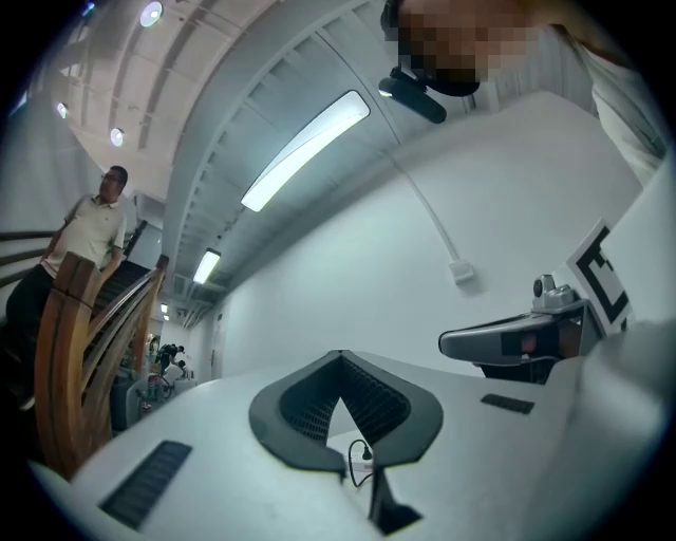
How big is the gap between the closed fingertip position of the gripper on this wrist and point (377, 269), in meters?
0.807

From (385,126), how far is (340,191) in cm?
68.6

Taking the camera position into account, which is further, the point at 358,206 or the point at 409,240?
the point at 358,206

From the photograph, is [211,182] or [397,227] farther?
[211,182]

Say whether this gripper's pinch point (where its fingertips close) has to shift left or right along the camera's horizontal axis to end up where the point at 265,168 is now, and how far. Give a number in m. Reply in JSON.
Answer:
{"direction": "left", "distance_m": 0.522}

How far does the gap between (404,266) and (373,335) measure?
1.269ft

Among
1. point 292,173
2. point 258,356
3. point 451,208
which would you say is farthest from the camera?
point 258,356

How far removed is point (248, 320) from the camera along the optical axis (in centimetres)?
171.3

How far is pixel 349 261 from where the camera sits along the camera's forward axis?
104.7 cm

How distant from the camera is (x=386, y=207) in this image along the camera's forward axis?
1.004m

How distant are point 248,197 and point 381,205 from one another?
3.370 feet

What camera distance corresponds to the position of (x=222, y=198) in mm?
1392

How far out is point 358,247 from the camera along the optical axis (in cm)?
103.5

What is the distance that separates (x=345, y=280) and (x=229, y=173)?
1463 millimetres

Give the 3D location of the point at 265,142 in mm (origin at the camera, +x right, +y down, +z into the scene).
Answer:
(-604, -1057, 1026)

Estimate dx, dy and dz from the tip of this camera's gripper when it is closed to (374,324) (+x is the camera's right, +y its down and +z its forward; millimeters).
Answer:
(172, 225, 678)

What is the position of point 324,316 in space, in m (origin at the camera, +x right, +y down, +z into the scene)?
(-0.097, 0.299, 1.020)

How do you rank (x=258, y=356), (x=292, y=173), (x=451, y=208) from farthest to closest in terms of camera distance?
1. (x=258, y=356)
2. (x=292, y=173)
3. (x=451, y=208)

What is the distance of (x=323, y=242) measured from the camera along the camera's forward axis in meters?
1.291

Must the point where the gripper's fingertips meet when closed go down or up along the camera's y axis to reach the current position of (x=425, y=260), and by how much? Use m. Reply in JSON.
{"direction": "up", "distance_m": 0.106}

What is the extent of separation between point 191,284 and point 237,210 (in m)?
2.181

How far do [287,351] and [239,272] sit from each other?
207.1cm

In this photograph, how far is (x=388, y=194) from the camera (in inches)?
40.49

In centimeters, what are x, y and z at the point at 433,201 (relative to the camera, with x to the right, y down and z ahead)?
(54.0, -40.2, 79.8)

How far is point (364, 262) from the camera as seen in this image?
37.93 inches

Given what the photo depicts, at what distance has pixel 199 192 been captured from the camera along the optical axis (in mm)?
1265

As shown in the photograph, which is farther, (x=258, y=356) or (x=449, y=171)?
(x=258, y=356)
